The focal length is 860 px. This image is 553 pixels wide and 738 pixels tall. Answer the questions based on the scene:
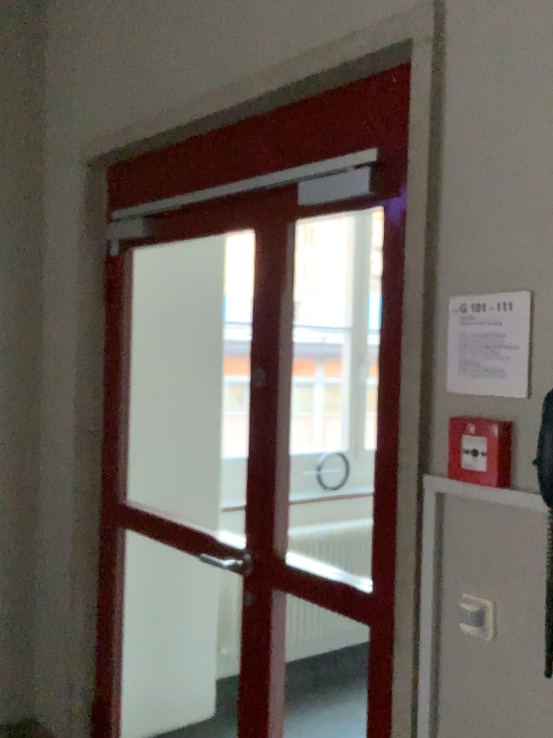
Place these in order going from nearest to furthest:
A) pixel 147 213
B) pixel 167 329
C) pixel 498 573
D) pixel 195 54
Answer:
pixel 498 573
pixel 195 54
pixel 147 213
pixel 167 329

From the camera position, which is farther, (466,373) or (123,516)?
(123,516)

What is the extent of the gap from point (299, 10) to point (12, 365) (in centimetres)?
202

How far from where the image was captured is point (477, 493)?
1752mm

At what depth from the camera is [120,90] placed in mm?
3068

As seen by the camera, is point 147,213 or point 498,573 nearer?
point 498,573

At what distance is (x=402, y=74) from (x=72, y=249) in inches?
71.9

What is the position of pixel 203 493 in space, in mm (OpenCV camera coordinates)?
(-327, 555, 3855)

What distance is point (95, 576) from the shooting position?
10.8ft

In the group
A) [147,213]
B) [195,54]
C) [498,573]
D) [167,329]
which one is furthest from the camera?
[167,329]

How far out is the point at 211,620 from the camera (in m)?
3.90

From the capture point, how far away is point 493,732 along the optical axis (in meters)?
1.74

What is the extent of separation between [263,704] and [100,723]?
116 centimetres

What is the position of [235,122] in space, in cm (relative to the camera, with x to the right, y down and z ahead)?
(-12, -74, 259)

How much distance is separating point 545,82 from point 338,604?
131cm

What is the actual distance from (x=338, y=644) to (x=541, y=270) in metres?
3.34

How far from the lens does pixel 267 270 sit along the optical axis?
2467mm

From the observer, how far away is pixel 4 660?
3.66 m

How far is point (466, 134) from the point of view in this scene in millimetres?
1810

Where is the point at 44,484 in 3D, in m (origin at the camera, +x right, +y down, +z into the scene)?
(-0.96, 0.48, 3.57)

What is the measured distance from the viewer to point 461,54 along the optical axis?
1820 millimetres

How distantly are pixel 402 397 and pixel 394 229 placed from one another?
0.38 metres
